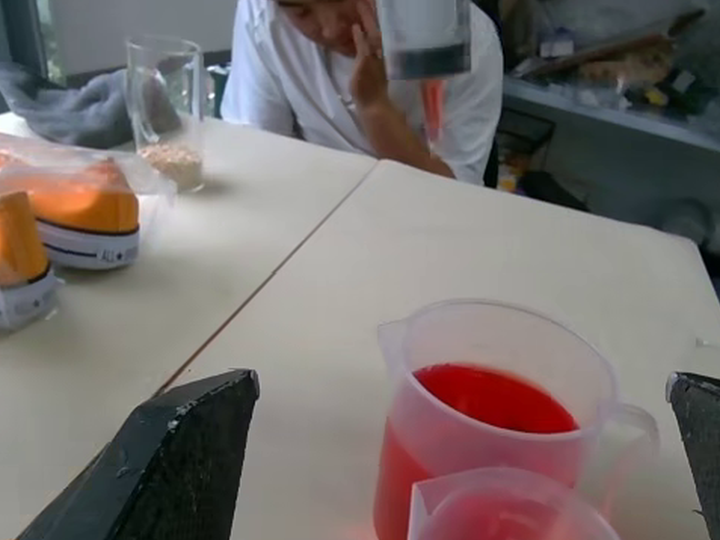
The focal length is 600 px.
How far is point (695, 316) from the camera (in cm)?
52.9
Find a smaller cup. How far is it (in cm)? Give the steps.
Position in the image: (166, 65)
Endpoints: (130, 113), (203, 113)
Size in pixels = 203 − 130 = 73 px
True size ≈ 6.2 cm
Depth = focal length × true size ÷ size in pixels = 600 × 6.2 ÷ 73 = 51.0 cm
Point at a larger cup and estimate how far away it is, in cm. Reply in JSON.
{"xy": [485, 525], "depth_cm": 22.7}
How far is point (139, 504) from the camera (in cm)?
6.1
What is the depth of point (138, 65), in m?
0.48
